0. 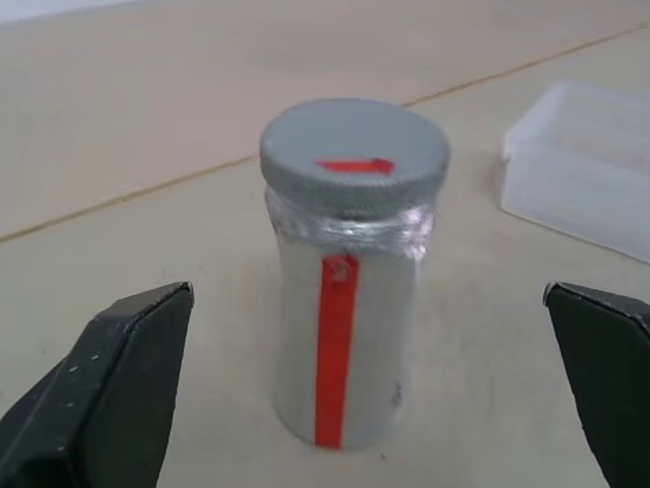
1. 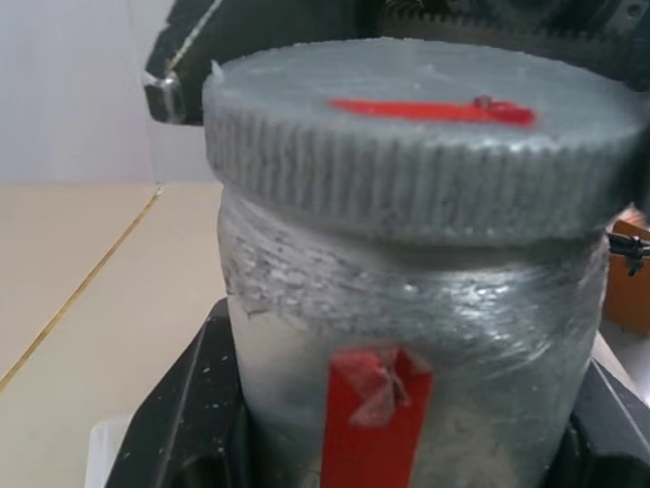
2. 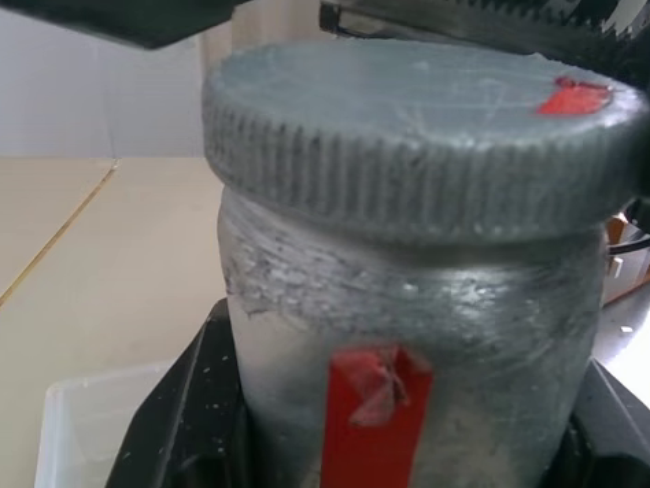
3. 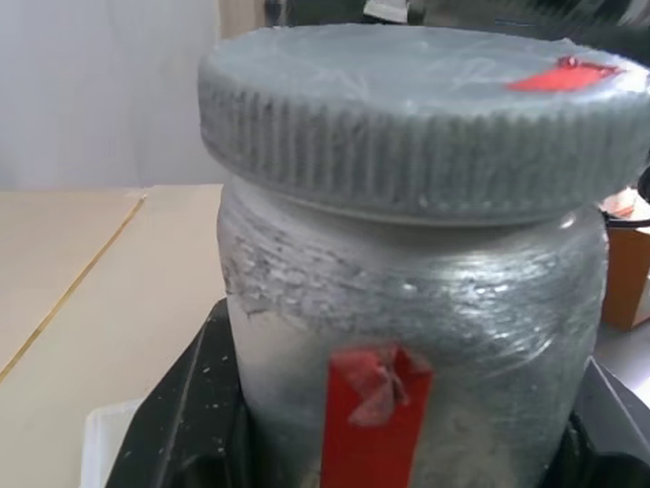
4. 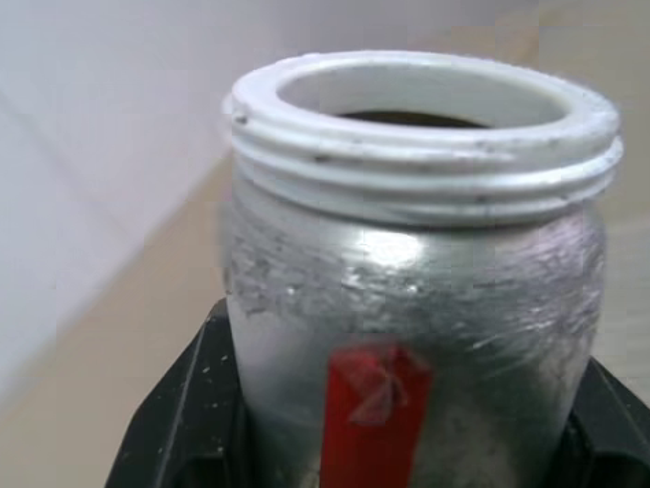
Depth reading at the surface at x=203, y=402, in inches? about 2.5 inches
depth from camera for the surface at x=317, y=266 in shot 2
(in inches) about 2.1 inches
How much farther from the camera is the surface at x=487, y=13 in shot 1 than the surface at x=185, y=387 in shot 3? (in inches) 1.3 inches
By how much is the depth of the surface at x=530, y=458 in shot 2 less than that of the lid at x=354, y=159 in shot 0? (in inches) 2.8 inches
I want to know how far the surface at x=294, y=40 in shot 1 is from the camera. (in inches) about 3.0 inches
